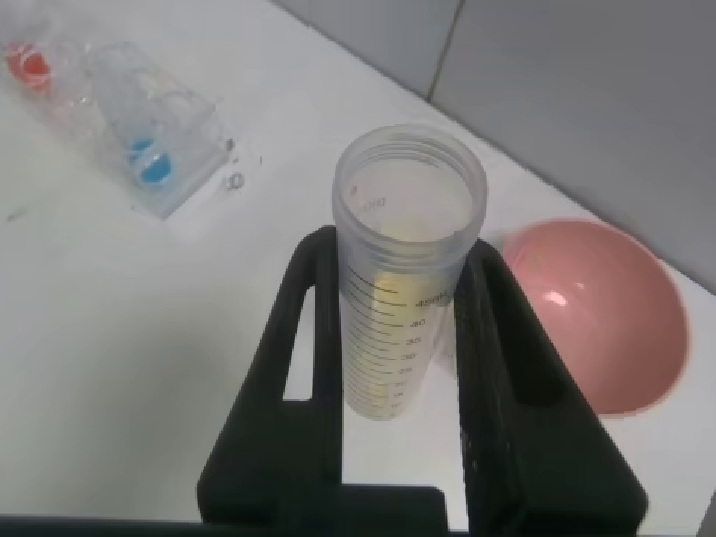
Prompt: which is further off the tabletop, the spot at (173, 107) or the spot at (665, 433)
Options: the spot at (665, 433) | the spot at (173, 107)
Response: the spot at (173, 107)

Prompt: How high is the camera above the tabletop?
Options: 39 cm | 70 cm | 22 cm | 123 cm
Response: 39 cm

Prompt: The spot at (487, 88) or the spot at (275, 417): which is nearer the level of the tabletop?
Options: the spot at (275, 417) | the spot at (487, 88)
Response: the spot at (487, 88)

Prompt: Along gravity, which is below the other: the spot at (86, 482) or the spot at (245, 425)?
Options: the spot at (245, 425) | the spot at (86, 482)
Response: the spot at (86, 482)

